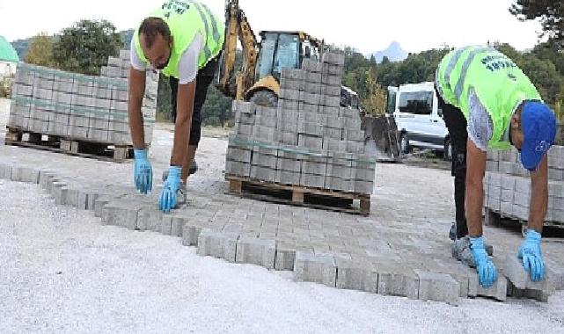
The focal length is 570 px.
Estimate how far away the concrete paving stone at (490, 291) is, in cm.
302.1
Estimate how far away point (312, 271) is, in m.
2.924
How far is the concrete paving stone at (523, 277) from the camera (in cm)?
298.0
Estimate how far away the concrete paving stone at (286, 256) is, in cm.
308.0
